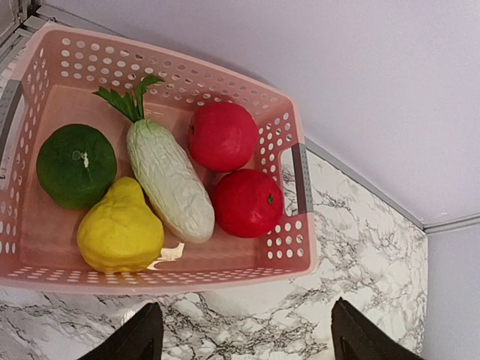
In gripper-forward terms, how far away is the yellow fruit at column 121, row 235 from the tips? Report lengths in cm. Roughly is fine. Digits only. 7
Tell me which way, left or right, the TCP should go for the yellow fruit at column 121, row 235. left
